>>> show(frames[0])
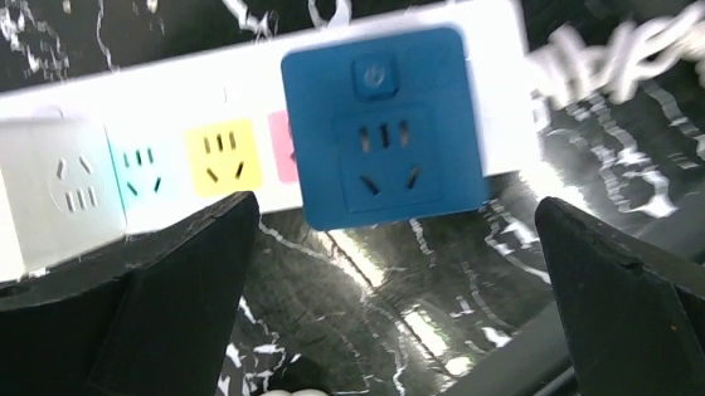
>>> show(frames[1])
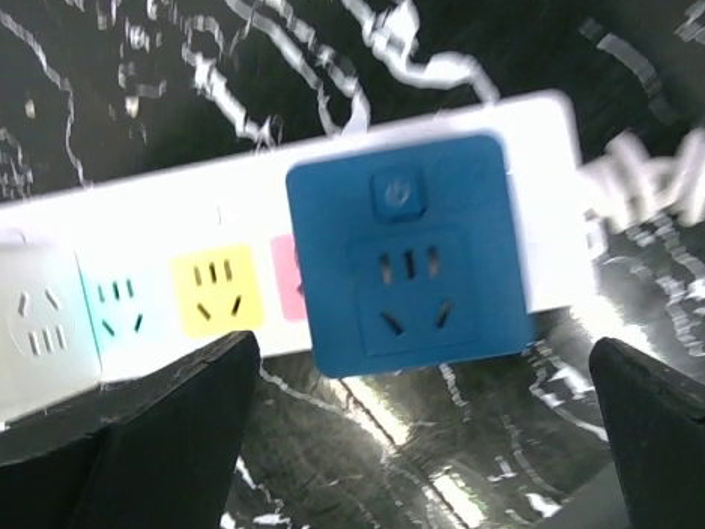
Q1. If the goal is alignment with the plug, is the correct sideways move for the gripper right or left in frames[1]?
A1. Left.

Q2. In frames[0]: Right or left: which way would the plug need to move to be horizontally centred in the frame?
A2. Right.

